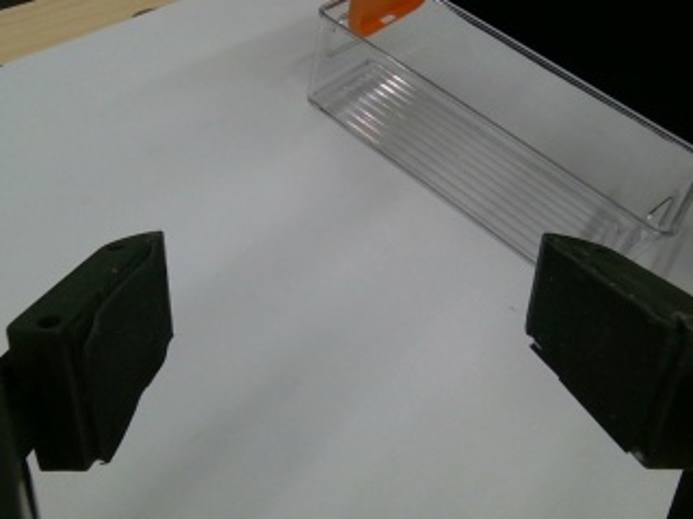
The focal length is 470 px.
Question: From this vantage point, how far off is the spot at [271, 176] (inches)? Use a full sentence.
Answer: The spot at [271, 176] lies at roughly 12.7 inches from the camera.

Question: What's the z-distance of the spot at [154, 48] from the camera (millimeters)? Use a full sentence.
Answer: The spot at [154, 48] lies at roughly 371 millimeters from the camera.

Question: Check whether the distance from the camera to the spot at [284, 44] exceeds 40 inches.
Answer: no

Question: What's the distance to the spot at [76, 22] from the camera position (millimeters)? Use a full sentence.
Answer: From where the picture was taken, the spot at [76, 22] is about 400 millimeters away.

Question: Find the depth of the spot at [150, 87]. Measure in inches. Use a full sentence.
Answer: Seen from the camera, the spot at [150, 87] lies at a depth of 13.6 inches.

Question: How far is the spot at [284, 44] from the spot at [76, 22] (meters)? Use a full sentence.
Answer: The distance of the spot at [284, 44] from the spot at [76, 22] is about 0.185 meters.

